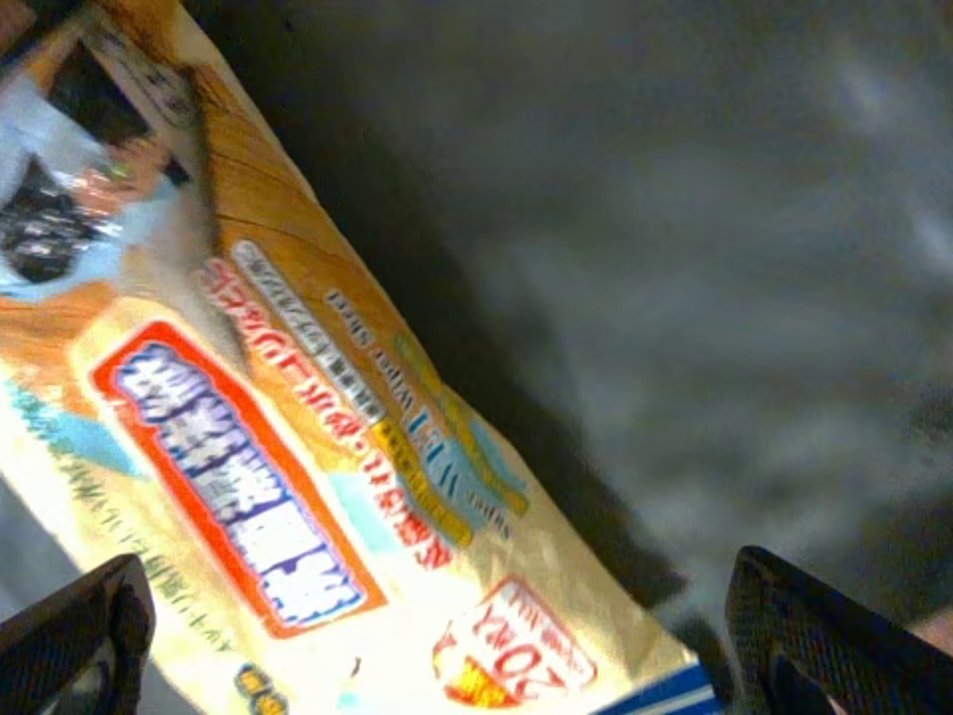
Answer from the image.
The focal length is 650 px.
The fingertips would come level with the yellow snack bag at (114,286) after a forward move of 53 mm.
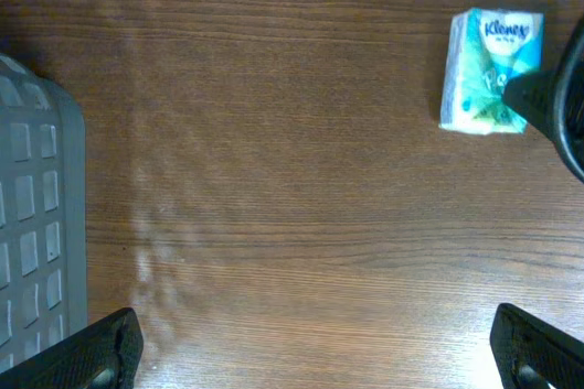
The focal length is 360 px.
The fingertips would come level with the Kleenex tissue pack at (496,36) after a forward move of 178 mm.
